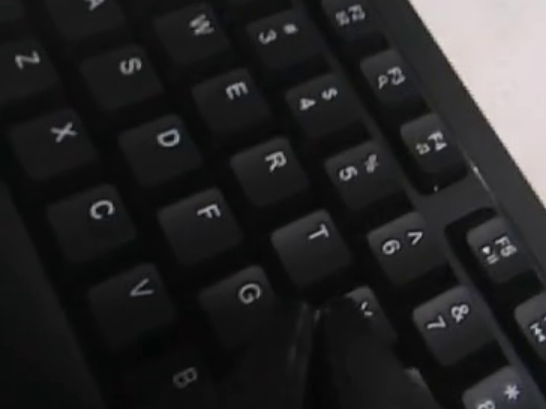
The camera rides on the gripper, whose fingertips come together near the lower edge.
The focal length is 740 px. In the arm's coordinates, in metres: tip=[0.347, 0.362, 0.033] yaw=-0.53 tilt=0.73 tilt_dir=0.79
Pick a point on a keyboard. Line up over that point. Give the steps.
Keyboard: pixel (143, 102)
Spot straight below the gripper: (278, 400)
Error right in the picture ~ -0.031 m
Error up in the picture ~ 0.062 m
Picture right, in the arm's axes = (cos(yaw), sin(yaw)) = (cos(-0.53), sin(-0.53)) = (0.863, -0.506)
Picture up, in the arm's axes = (-sin(yaw), cos(yaw)) = (0.506, 0.863)
Move = error right * picture right + error up * picture up = -0.031 * (0.863, -0.506) + 0.062 * (0.506, 0.863) = (0.005, 0.069) m
Target = tip + move = (0.347, 0.362) + (0.005, 0.069) = (0.352, 0.431) m
Length of the move = sqrt(0.005**2 + 0.069**2) = 0.069 m
Already lined up (within 0.02 m)? 0.069 >= 0.02, so no
